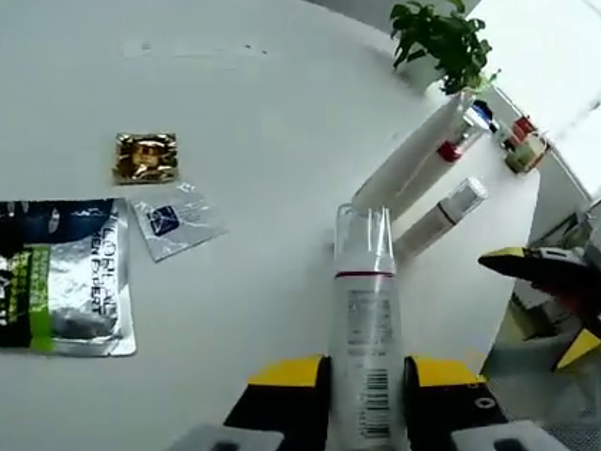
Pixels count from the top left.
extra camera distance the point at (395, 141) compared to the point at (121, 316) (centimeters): 34
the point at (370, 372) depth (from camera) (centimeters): 10
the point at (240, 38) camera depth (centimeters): 49
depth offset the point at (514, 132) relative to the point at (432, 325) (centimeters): 79
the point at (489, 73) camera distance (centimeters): 183
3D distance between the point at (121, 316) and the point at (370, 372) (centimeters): 17
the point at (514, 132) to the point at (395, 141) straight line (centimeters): 100
